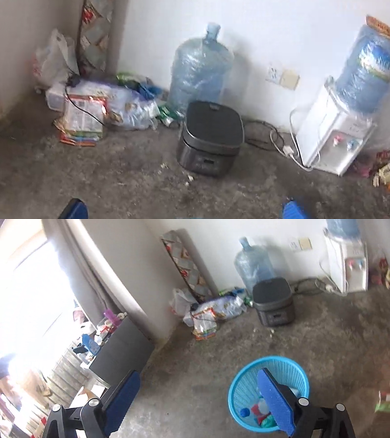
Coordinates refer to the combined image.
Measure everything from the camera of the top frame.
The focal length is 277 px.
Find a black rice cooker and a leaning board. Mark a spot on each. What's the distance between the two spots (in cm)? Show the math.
Black rice cooker: pixel (210, 139), depth ≈ 98.2 cm
Leaning board: pixel (102, 5), depth ≈ 116.5 cm
Offset across the image ≈ 78.6 cm
Depth offset = 116.5 - 98.2 = 18.3 cm
Total distance = √(offset across the image² + depth offset²) = √(78.6² + 18.3²) = 80.7 cm
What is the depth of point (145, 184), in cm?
100.2
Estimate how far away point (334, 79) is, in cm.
126.2
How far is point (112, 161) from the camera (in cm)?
104.6
